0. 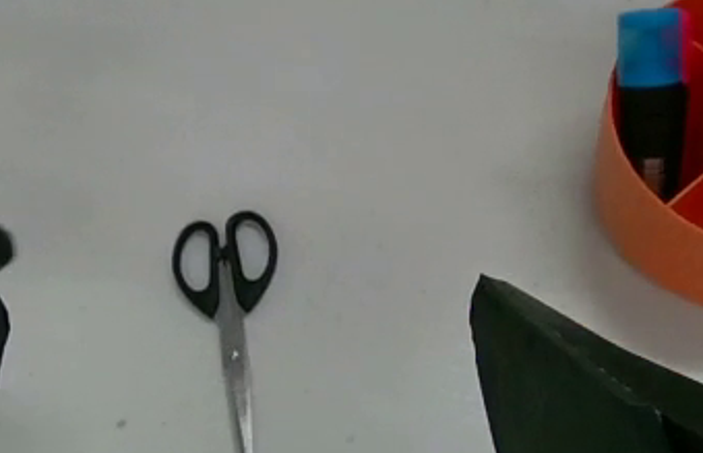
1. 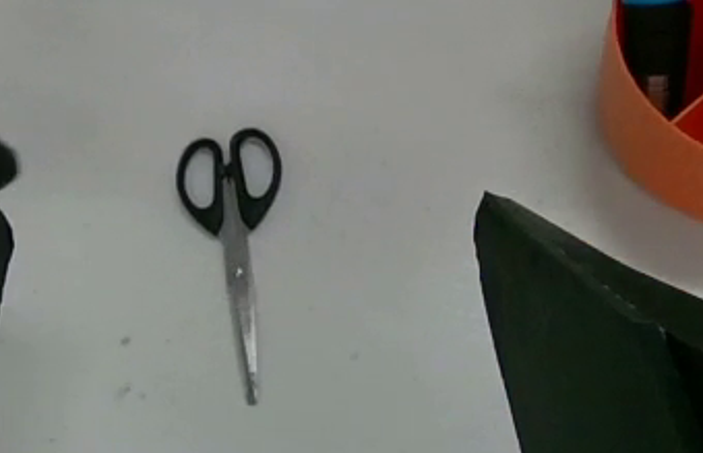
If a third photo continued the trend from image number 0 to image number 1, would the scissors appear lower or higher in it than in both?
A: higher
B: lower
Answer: A
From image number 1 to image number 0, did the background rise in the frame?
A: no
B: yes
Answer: A
